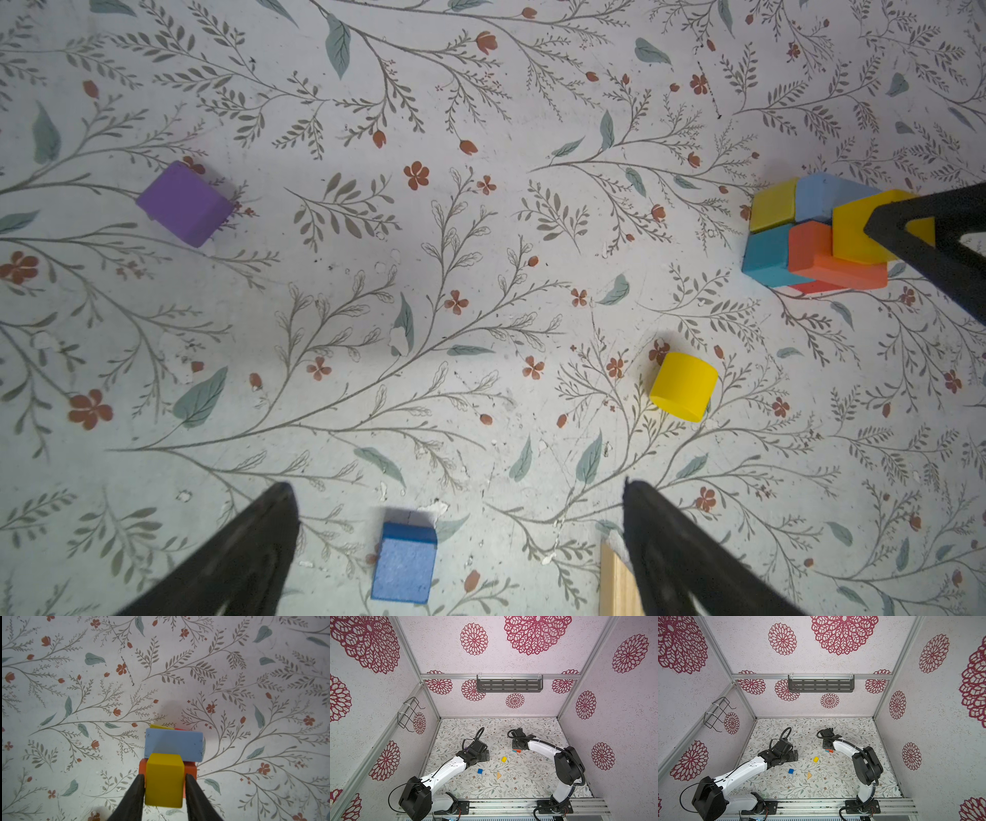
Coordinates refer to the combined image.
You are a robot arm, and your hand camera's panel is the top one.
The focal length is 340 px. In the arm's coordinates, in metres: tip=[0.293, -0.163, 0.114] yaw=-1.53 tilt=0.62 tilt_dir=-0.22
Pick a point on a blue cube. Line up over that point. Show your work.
Blue cube: at (405, 562)
Where the gripper would land: (428, 423)
Offset right in the image ≈ -0.013 m
Offset up in the image ≈ -0.063 m
Image right, in the arm's axes = (cos(yaw), sin(yaw)) = (cos(-1.53), sin(-1.53)) = (0.041, -0.999)
Image up, in the arm's axes = (-sin(yaw), cos(yaw)) = (0.999, 0.041)
Move = offset right * image right + offset up * image up = -0.013 * (0.041, -0.999) + (-0.063) * (0.999, 0.041) = (-0.063, 0.010) m
Goal = tip + move = (0.293, -0.163) + (-0.063, 0.010) = (0.230, -0.153) m
Length of the move = sqrt((-0.063)^2 + 0.010^2) = 0.064 m
Lined up before moving (within 0.02 m)? 0.064 >= 0.02, so no
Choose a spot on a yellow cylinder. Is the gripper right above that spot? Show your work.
Yellow cylinder: at (683, 386)
Where the gripper would land: (428, 423)
Offset right in the image ≈ 0.153 m
Offset up in the image ≈ 0.018 m
Image right, in the arm's axes = (cos(yaw), sin(yaw)) = (cos(-1.53), sin(-1.53)) = (0.041, -0.999)
Image up, in the arm's axes = (-sin(yaw), cos(yaw)) = (0.999, 0.041)
Move = offset right * image right + offset up * image up = 0.153 * (0.041, -0.999) + 0.018 * (0.999, 0.041) = (0.024, -0.152) m
Goal = tip + move = (0.293, -0.163) + (0.024, -0.152) = (0.317, -0.315) m
Length of the move = sqrt(0.024^2 + (-0.152)^2) = 0.154 m
Lined up (within 0.02 m)? 0.154 >= 0.02, so no
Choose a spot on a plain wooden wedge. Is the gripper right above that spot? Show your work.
Plain wooden wedge: at (615, 582)
Where the gripper would land: (428, 423)
Offset right in the image ≈ 0.109 m
Offset up in the image ≈ -0.086 m
Image right, in the arm's axes = (cos(yaw), sin(yaw)) = (cos(-1.53), sin(-1.53)) = (0.041, -0.999)
Image up, in the arm's axes = (-sin(yaw), cos(yaw)) = (0.999, 0.041)
Move = offset right * image right + offset up * image up = 0.109 * (0.041, -0.999) + (-0.086) * (0.999, 0.041) = (-0.081, -0.112) m
Goal = tip + move = (0.293, -0.163) + (-0.081, -0.112) = (0.212, -0.275) m
Length of the move = sqrt((-0.081)^2 + (-0.112)^2) = 0.138 m
Lined up (within 0.02 m)? 0.138 >= 0.02, so no
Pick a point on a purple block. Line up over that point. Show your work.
Purple block: at (184, 203)
Where the gripper would land: (428, 423)
Offset right in the image ≈ -0.128 m
Offset up in the image ≈ 0.111 m
Image right, in the arm's axes = (cos(yaw), sin(yaw)) = (cos(-1.53), sin(-1.53)) = (0.041, -0.999)
Image up, in the arm's axes = (-sin(yaw), cos(yaw)) = (0.999, 0.041)
Move = offset right * image right + offset up * image up = -0.128 * (0.041, -0.999) + 0.111 * (0.999, 0.041) = (0.106, 0.132) m
Goal = tip + move = (0.293, -0.163) + (0.106, 0.132) = (0.399, -0.031) m
Length of the move = sqrt(0.106^2 + 0.132^2) = 0.169 m
Lined up before moving (within 0.02 m)? 0.169 >= 0.02, so no
